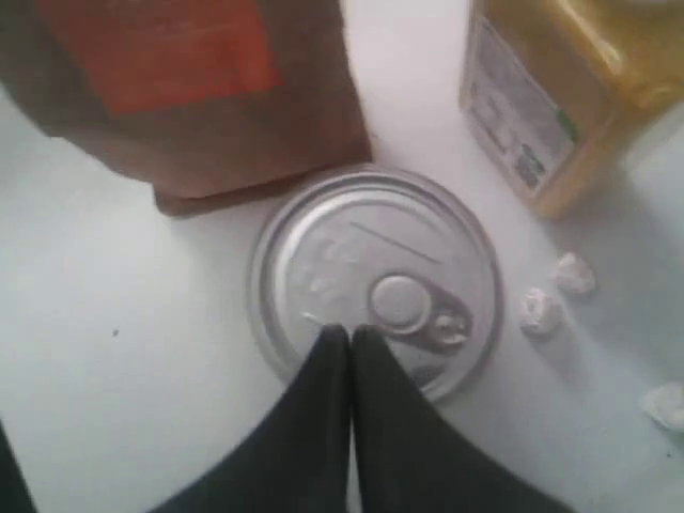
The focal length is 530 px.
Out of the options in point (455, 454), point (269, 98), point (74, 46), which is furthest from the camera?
point (269, 98)

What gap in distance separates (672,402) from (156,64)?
24.9 cm

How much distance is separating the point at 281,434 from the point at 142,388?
226mm

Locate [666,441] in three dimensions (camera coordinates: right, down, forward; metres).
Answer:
(0.145, 0.092, 0.236)

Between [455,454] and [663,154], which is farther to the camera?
[663,154]

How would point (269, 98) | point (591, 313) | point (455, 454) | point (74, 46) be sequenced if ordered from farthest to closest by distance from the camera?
point (591, 313) > point (269, 98) > point (74, 46) > point (455, 454)

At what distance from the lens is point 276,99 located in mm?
199

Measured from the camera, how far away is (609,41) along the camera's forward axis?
154 millimetres

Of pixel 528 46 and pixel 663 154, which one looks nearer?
pixel 528 46

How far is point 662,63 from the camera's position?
0.487 ft

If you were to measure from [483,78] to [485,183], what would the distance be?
0.060 m

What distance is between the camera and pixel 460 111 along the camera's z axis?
0.935 feet

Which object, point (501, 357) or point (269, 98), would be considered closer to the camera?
point (269, 98)

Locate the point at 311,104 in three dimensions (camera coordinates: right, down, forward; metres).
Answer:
(-0.011, -0.051, 0.208)

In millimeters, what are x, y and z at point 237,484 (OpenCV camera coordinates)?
(-12, 30, 64)

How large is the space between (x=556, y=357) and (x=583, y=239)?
0.059 metres

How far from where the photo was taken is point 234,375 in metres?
0.269

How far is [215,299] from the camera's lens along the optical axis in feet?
0.917

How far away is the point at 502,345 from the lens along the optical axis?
0.254 metres

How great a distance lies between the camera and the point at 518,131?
8.96 inches

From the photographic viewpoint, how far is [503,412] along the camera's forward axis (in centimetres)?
24.8

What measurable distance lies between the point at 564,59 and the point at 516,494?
0.146m

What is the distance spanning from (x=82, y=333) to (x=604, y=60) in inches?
10.74
